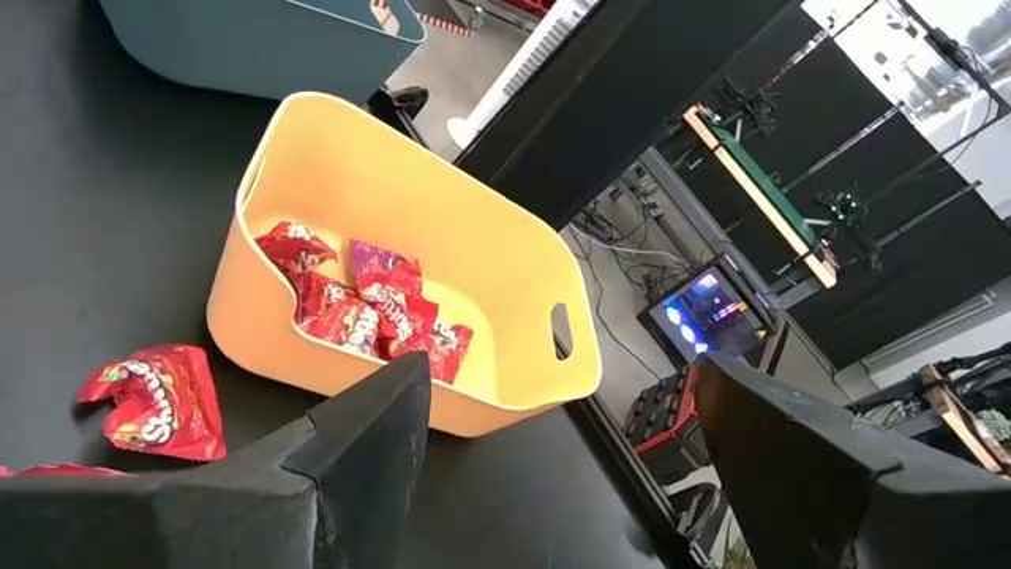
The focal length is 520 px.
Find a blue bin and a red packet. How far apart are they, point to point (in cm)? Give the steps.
Blue bin: pixel (264, 48), depth ≈ 44.6 cm
Red packet: pixel (163, 421), depth ≈ 27.0 cm
Offset in the image plane ≈ 28.2 cm
Depth offset = 44.6 − 27.0 = 17.6 cm
Straight-line distance = √(offset in the image plane² + depth offset²) = √(28.2² + 17.6²) = 33.2 cm
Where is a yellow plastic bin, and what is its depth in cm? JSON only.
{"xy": [342, 176], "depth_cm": 41.7}
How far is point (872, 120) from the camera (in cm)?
326.7
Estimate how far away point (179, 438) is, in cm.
27.6
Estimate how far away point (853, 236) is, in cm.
294.2
